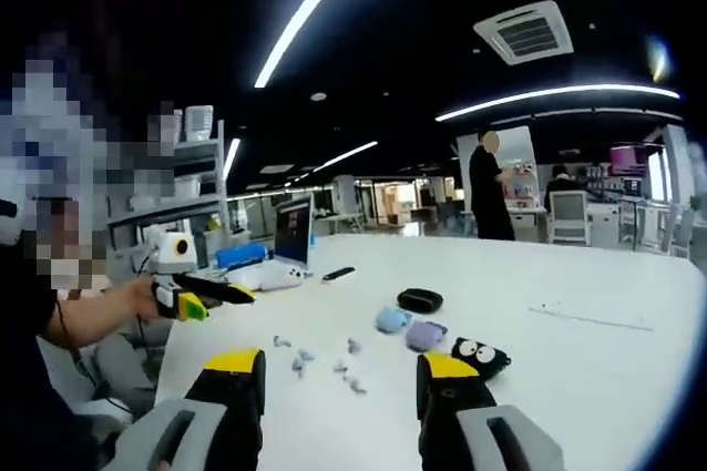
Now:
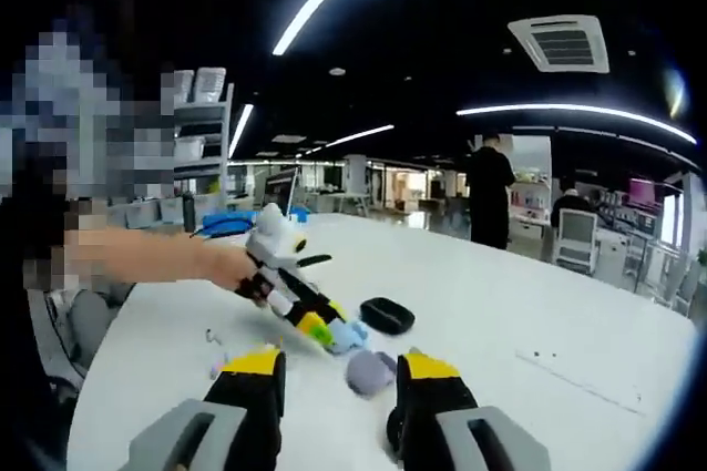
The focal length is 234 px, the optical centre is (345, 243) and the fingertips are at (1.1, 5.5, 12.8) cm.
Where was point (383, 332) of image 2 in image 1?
[420, 312]
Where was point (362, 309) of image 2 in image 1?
[399, 300]
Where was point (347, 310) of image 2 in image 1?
[386, 304]
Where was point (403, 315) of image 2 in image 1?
[433, 296]
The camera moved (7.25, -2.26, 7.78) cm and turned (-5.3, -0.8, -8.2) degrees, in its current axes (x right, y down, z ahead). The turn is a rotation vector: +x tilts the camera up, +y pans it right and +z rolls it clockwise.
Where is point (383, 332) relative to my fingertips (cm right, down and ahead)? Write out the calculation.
Same point in image 1: (420, 312)
Lens distortion: too large to triangulate
Depth by eye: about 32.7 cm
Right of the camera: about 5.7 cm
Down from the camera: about 13.2 cm
From the fingertips = (right, down, depth) - fingertips = (5.7, 13.2, 32.7) - (1.1, 5.5, 12.8) = (4.6, 7.7, 19.9) cm
Between the fingers? no
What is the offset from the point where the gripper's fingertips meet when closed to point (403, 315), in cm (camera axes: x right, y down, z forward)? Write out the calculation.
Same point in image 1: (433, 296)
Lens distortion: too large to triangulate
Depth by eye: about 33.1 cm
Right of the camera: about 8.8 cm
Down from the camera: about 10.7 cm
From the fingertips = (right, down, depth) - fingertips = (8.8, 10.7, 33.1) - (1.1, 5.5, 12.8) = (7.7, 5.2, 20.3) cm
Between the fingers? no
